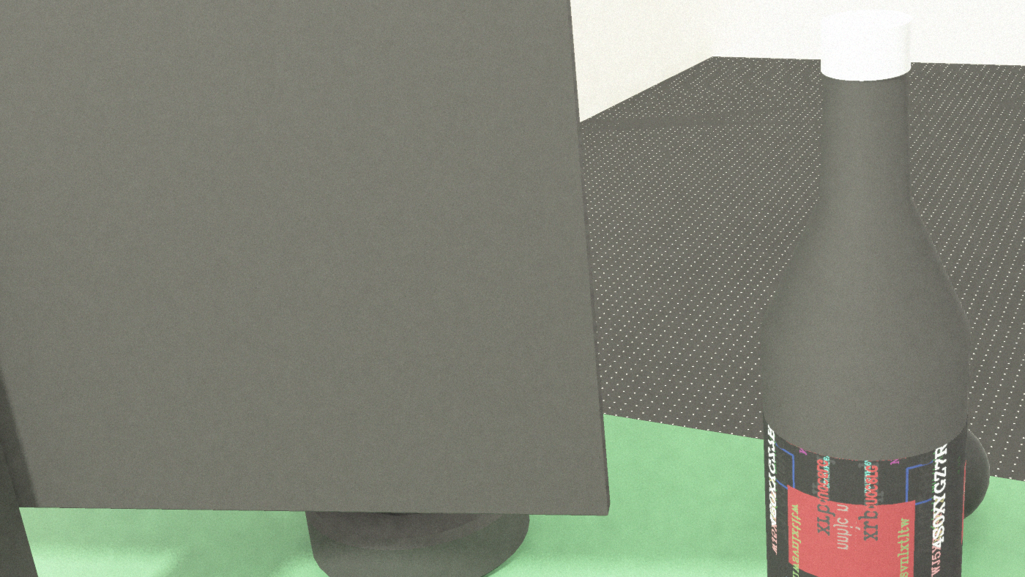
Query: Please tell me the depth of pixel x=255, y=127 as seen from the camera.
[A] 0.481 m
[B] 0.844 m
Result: A
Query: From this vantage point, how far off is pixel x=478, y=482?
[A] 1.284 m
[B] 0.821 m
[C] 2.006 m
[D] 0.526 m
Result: D
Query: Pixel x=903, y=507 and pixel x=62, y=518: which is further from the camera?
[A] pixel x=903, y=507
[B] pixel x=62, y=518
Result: B
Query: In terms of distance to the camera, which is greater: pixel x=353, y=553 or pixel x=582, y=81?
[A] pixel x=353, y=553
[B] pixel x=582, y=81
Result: B
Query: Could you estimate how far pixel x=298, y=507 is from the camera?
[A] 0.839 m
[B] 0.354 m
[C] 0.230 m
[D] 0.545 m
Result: D
